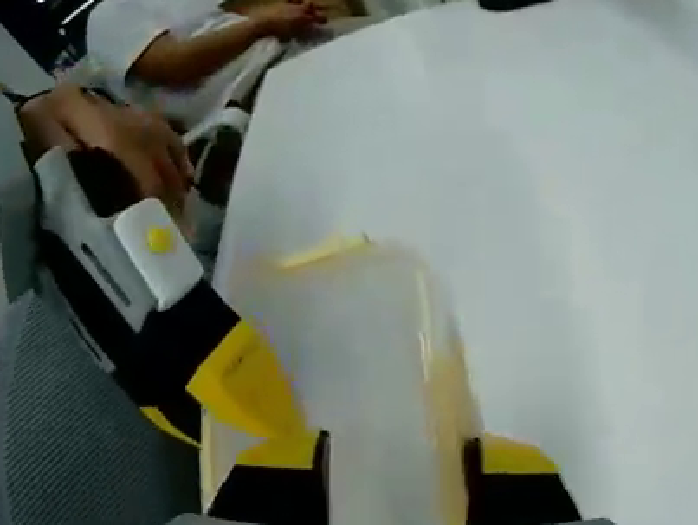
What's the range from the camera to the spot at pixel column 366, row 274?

23.8 centimeters

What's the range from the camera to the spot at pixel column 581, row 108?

22.4 centimeters

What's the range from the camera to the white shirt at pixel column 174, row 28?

61.8 centimeters

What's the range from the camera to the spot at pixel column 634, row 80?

21.2 centimeters

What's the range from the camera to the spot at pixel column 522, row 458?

8.5 centimeters

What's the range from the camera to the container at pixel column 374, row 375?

20.4 centimeters

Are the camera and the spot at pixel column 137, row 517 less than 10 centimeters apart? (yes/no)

no

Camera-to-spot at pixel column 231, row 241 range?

32.0 centimeters

